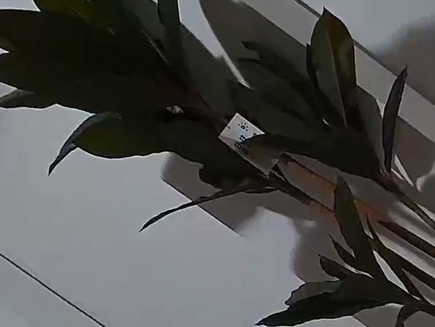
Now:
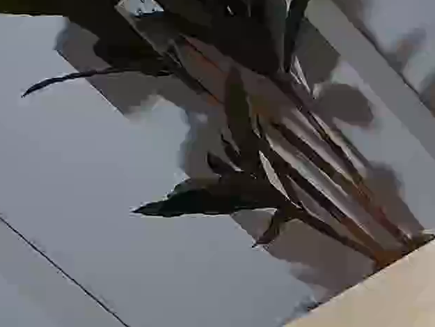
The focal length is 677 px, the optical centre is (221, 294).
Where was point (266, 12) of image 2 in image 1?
[362, 119]
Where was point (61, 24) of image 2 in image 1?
[167, 157]
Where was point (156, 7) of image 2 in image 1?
[256, 131]
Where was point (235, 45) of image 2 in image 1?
[337, 155]
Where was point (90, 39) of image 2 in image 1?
[194, 167]
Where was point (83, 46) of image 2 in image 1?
[189, 174]
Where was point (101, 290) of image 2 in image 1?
out of view
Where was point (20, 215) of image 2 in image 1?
out of view
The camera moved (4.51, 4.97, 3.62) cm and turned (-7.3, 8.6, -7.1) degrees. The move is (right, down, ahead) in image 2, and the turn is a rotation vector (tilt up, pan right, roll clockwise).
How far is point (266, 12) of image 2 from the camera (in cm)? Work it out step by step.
Same point in image 1: (362, 119)
Lens distortion: too large to triangulate
Depth: about 135.6 cm
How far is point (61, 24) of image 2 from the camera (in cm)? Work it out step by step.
Same point in image 1: (167, 157)
Lens distortion: too large to triangulate
Depth: about 150.4 cm
